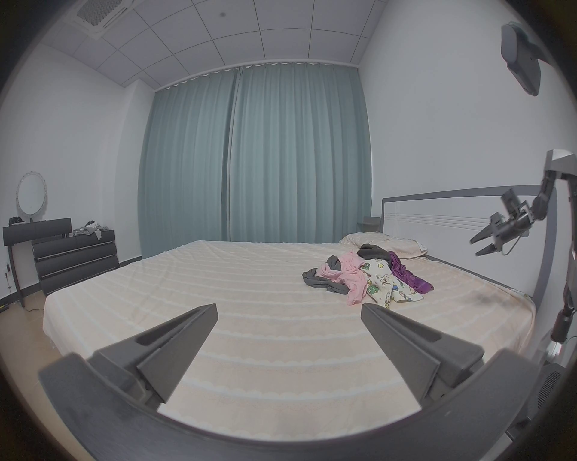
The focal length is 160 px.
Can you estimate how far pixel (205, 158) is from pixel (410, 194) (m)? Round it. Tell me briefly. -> Roughly 2.2 metres.
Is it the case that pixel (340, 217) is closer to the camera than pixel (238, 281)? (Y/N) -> N
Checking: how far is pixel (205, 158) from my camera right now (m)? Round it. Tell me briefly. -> I'd say 1.7 metres.
